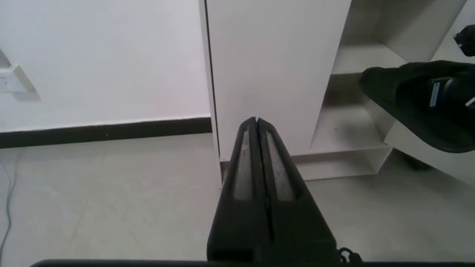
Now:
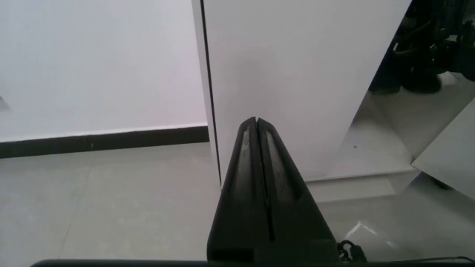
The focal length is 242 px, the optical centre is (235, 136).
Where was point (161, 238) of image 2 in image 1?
[168, 209]
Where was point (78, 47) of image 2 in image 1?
[102, 46]
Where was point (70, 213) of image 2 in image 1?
[88, 191]
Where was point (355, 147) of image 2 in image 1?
[334, 128]
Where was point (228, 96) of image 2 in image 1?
[225, 72]
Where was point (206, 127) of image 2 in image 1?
[209, 119]
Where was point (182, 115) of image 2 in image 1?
[187, 106]
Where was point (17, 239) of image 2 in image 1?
[43, 212]
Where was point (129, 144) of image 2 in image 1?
[139, 134]
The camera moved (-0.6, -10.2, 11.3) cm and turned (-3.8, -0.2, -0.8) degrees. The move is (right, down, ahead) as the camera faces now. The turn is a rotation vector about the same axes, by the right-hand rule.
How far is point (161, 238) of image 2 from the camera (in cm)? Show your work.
In image 1: (168, 209)
Lens distortion: small
With the camera's turn undone = (168, 209) rotated by (3.8, 0.2, 0.8) degrees = (169, 191)
Shift in y = 191 − 238 = -47 px
Pixels from centre = 191 − 136 = 55 px
Depth = (focal length × move down − pixels from centre × move ahead) ÷ shift = (242 × (-10.2) − 55 × 11.3) ÷ (-47) = (-2468.4 − 621.5) ÷ (-47) = -3089.9 ÷ (-47) = 65.7 cm
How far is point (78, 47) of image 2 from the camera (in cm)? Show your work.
In image 1: (102, 46)
Lens distortion: small
With the camera's turn undone = (102, 46) rotated by (3.8, 0.2, 0.8) degrees = (101, 26)
Shift in x = 101 − 78 = 23 px
Pixels from centre = 101 − 235 = -134 px
Depth = (focal length × move right − pixels from centre × move ahead) ÷ shift = (242 × (-0.6) − (-134) × 11.3) ÷ 23 = (-145.2 − (-1514.2)) ÷ 23 = 1369 ÷ 23 = 59.5 cm
